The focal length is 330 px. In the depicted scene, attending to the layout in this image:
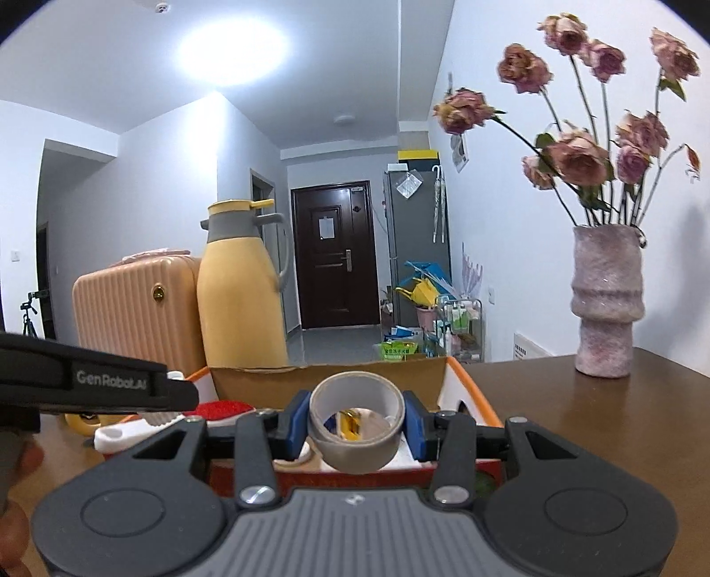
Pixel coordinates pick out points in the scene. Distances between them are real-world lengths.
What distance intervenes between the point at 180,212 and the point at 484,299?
8.573ft

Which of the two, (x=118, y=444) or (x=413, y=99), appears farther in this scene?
(x=413, y=99)

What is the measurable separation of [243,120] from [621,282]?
12.335 ft

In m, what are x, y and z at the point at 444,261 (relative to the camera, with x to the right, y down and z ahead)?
(0.810, -0.545, 2.937)

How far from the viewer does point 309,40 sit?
6.099 feet

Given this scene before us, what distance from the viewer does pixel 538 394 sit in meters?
0.411

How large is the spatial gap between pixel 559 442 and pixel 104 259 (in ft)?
12.720

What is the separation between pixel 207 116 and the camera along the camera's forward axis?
2424 mm

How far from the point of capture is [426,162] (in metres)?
2.875

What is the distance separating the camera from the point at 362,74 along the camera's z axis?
246.4cm

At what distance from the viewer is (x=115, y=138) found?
2487 millimetres

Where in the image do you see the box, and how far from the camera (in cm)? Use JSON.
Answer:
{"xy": [476, 401], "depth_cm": 27.0}

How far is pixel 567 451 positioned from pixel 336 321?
4837 millimetres

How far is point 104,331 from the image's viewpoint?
48.6 centimetres

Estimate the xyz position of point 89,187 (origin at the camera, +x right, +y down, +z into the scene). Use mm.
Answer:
(-3065, -1520, 2624)

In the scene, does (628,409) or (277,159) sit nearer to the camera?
(628,409)

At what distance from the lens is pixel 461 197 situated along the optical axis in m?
2.263

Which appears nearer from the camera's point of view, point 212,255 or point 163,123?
point 212,255
